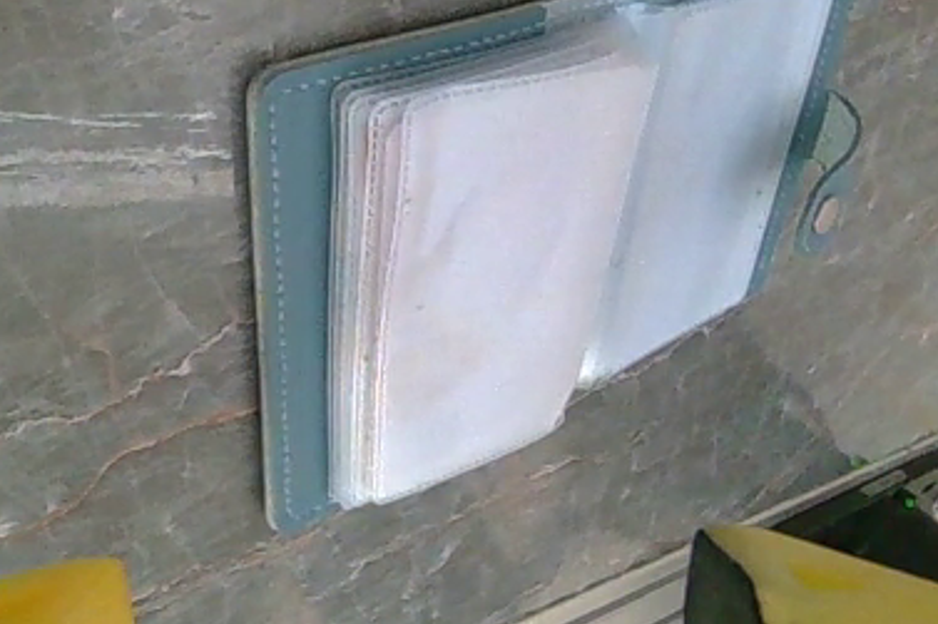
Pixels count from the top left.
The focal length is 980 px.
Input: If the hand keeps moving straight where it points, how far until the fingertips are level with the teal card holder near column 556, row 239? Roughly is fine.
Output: approx. 10 centimeters
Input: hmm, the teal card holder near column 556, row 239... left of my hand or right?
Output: right
